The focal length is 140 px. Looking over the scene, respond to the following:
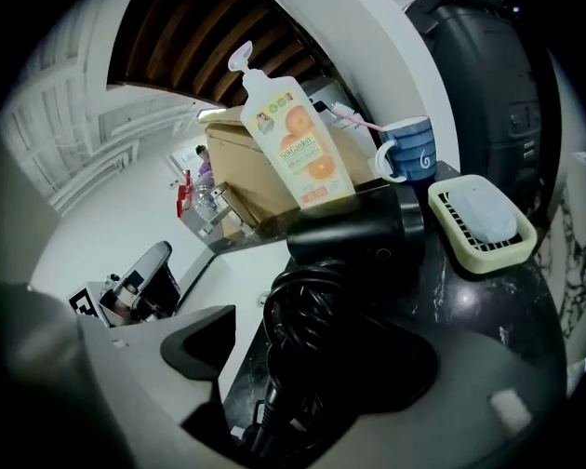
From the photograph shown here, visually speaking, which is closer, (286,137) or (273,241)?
(286,137)

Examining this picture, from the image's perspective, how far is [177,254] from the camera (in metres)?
1.846

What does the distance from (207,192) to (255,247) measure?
0.356 metres

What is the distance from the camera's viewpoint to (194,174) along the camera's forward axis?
2.151m

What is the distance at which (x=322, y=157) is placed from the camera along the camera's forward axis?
18.0cm

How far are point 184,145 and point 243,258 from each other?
119.08 inches

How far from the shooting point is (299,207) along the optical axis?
1.225 feet

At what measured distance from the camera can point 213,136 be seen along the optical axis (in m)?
0.252

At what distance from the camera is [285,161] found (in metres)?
0.194

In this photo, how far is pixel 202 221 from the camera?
860mm

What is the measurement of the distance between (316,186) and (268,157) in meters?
0.086

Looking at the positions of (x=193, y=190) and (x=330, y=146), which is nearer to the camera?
(x=330, y=146)

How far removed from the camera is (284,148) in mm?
181

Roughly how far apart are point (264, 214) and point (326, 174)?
288 millimetres

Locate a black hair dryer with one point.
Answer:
(358,239)

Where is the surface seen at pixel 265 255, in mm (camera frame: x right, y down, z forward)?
(-63, 48, 316)

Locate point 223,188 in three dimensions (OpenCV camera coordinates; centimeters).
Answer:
(-19.7, -13.1, 36.5)

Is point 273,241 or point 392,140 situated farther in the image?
point 273,241
